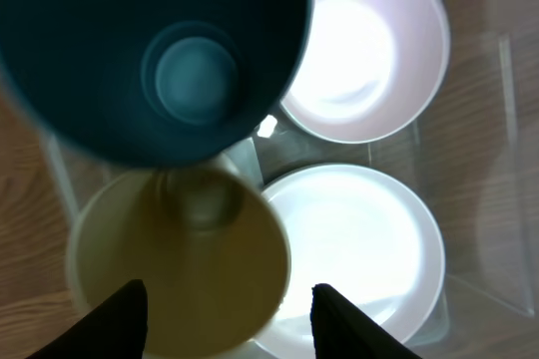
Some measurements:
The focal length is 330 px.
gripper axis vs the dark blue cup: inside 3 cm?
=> no
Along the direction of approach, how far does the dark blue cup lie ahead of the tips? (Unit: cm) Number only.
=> 17.5
